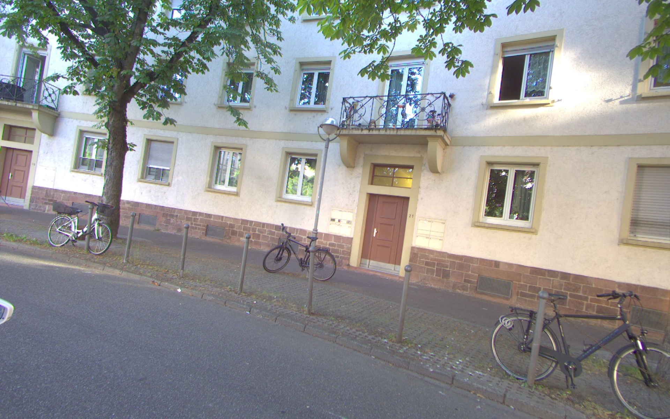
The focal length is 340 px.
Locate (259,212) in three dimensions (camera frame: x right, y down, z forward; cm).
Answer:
(-270, -20, 1198)

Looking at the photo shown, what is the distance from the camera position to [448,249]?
9234 mm

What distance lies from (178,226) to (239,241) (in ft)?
8.76

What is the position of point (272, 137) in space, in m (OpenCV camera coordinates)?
(-2.22, -2.71, 11.94)

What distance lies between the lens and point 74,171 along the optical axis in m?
13.7

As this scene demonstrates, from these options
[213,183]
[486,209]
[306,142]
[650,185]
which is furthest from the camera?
[213,183]

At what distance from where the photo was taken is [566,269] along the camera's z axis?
781 cm

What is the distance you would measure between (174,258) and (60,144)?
974 cm

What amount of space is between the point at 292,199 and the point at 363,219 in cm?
271

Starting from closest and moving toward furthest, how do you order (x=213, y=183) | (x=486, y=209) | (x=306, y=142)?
(x=486, y=209)
(x=306, y=142)
(x=213, y=183)

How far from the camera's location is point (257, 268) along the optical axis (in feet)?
28.4

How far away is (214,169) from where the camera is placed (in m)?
12.9

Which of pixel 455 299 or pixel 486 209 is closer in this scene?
pixel 455 299

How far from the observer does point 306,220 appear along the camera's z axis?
37.0ft

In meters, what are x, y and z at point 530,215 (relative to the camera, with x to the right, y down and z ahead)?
(4.78, -0.09, 8.46)

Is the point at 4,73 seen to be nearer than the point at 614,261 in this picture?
No

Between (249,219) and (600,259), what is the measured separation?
9.96 meters

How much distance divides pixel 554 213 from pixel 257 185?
8858 mm

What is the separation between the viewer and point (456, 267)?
355 inches

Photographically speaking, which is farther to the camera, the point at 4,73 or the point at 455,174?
the point at 4,73

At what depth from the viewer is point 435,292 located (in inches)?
343

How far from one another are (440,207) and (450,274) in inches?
68.9

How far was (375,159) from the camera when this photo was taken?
411 inches
